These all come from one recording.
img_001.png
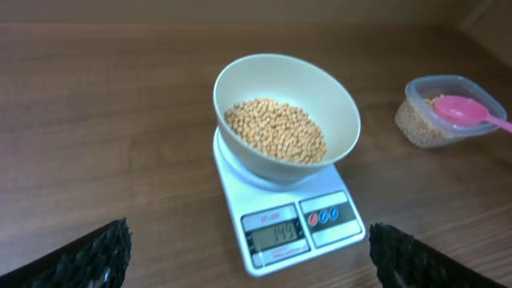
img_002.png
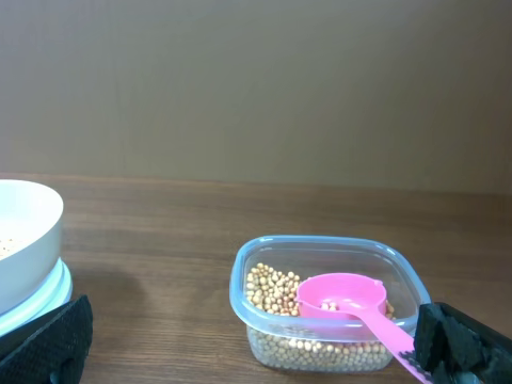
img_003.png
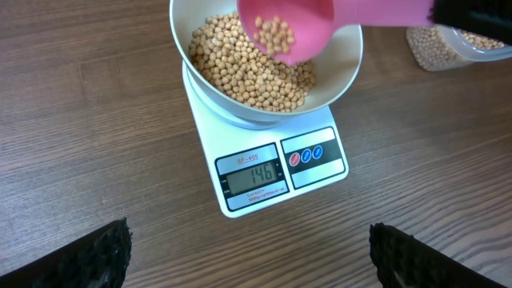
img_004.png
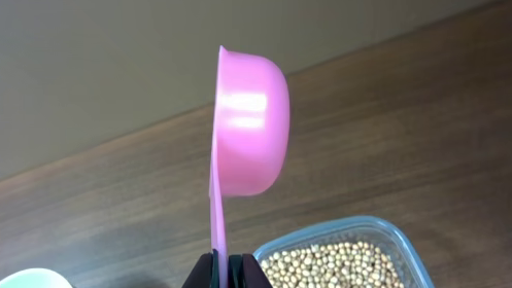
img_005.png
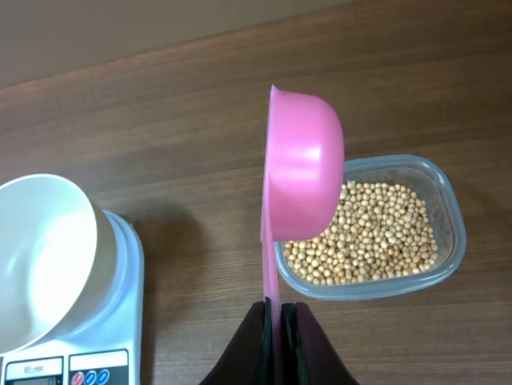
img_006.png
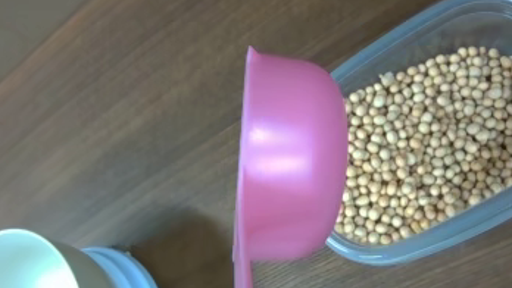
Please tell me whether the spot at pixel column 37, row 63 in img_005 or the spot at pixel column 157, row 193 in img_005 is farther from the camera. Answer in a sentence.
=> Seen from the camera, of the spot at pixel column 37, row 63 in img_005 and the spot at pixel column 157, row 193 in img_005 the further one is the spot at pixel column 37, row 63 in img_005.
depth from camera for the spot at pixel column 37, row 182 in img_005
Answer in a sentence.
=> The spot at pixel column 37, row 182 in img_005 is at a depth of 36.3 centimetres.
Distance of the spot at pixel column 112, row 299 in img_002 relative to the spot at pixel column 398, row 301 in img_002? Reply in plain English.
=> Straight-line distance, the spot at pixel column 398, row 301 in img_002 to the spot at pixel column 112, row 299 in img_002: 27.8 centimetres.
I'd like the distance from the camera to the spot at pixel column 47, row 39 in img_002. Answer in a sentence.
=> From the lens, the spot at pixel column 47, row 39 in img_002 is about 53.1 centimetres away.
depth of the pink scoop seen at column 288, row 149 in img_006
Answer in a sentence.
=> The distance between the camera and the pink scoop seen at column 288, row 149 in img_006 comes out to 11.0 centimetres.
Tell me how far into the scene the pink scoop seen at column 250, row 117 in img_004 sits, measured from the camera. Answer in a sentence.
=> Measured from the camera, the pink scoop seen at column 250, row 117 in img_004 is 11.2 centimetres away.
